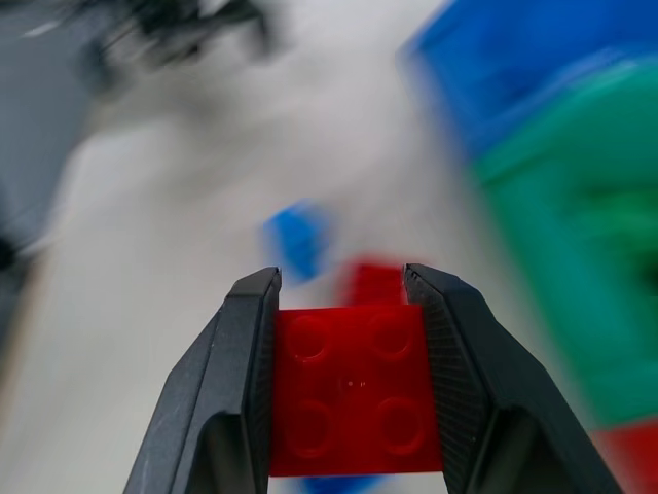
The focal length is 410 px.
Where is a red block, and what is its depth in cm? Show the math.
Pixel: (355, 389)
Opposite edges: (348, 305), (356, 474)
Size in the image = sqrt((356 - 348)**2 + (474 - 305)**2) = 169 px
Actual size ~ 3.1 cm
Distance = focal length * actual size / size in the image = 410 * 3.1 / 169 = 7.5 cm
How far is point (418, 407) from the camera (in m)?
0.076
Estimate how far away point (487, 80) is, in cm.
27.6
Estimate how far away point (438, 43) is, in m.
0.255
